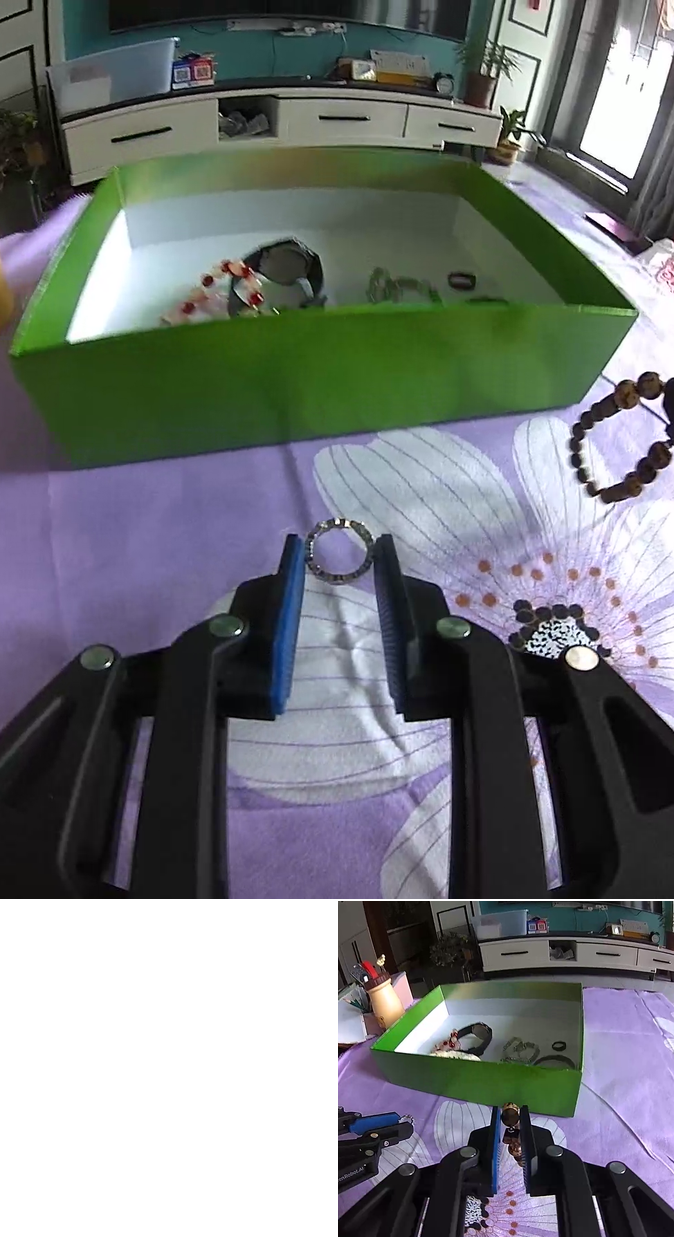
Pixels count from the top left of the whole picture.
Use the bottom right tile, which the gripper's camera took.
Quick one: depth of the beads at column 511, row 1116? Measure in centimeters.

12.7 centimeters

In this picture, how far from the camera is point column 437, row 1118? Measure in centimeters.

23.8 centimeters

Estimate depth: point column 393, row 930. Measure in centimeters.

214.8 centimeters

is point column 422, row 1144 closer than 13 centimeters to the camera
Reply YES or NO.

NO

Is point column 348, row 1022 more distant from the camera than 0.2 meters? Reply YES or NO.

YES

